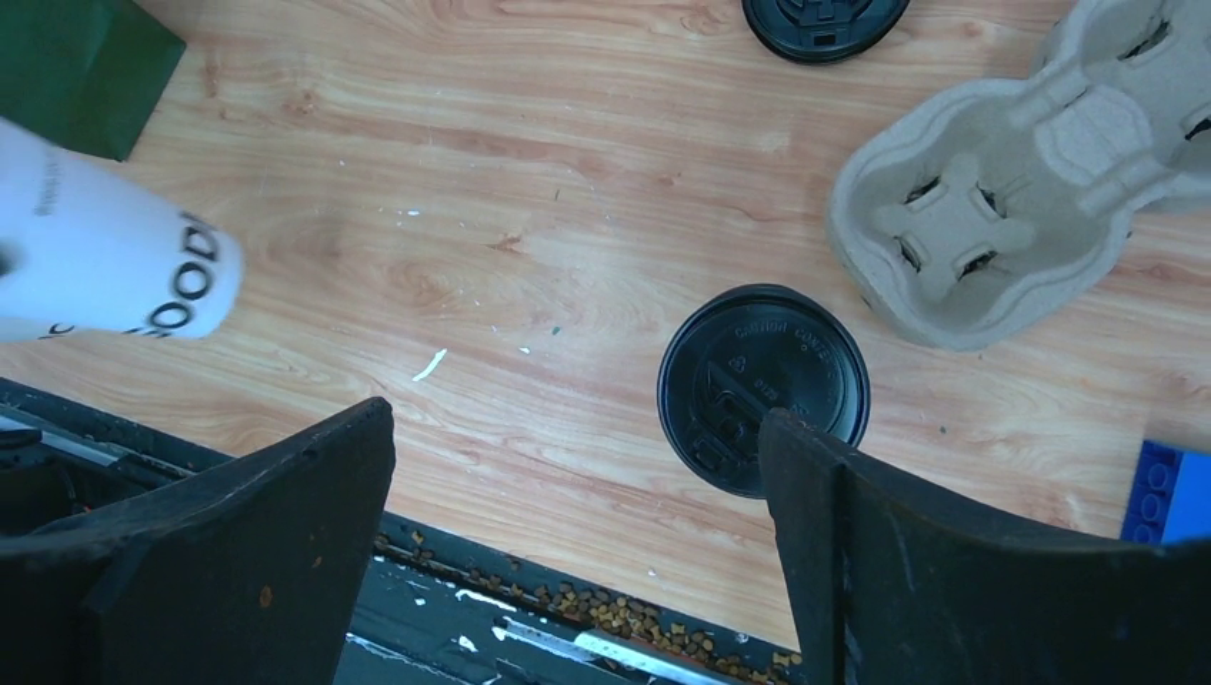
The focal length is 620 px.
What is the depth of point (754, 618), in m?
0.37
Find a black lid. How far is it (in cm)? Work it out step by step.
Position in the image: (763, 356)
Endpoints: (666, 435), (850, 337)
Apparent span = √((850 − 666)² + (435 − 337)²) = 208 px
Actual span ≈ 8.5 cm
Depth = focal length × actual span / apparent span = 620 × 8.5 / 208 = 25.3 cm
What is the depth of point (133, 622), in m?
0.07
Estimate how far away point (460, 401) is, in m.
0.42
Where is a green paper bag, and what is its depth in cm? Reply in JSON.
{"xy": [90, 56], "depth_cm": 42.6}
